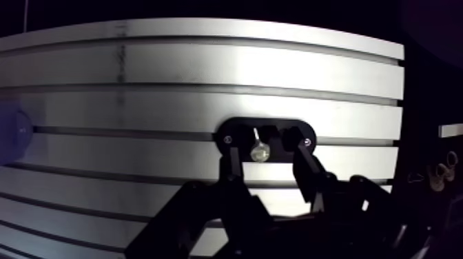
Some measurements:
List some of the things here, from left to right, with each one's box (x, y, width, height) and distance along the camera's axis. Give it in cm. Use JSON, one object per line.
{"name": "black oval socket base", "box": [214, 117, 103, 46], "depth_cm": 26.0}
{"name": "clear light bulb", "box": [250, 128, 20, 35], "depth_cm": 22.3}

